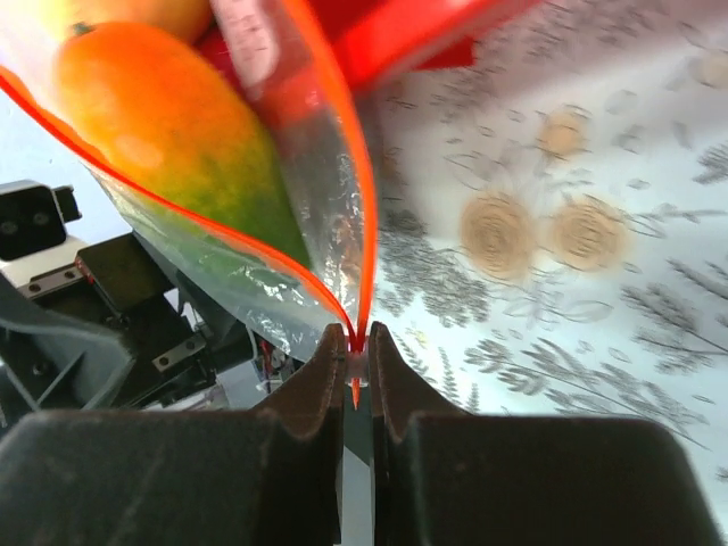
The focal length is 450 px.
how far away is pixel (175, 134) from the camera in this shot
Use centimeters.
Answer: 14 centimeters from the camera.
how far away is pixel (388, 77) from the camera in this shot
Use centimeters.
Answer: 13 centimeters from the camera.
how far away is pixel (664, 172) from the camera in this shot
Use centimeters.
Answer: 14 centimeters from the camera.
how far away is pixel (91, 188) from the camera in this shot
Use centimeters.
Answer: 65 centimeters from the camera.
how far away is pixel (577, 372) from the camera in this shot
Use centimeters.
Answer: 19 centimeters from the camera.
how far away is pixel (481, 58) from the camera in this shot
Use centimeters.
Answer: 18 centimeters from the camera.
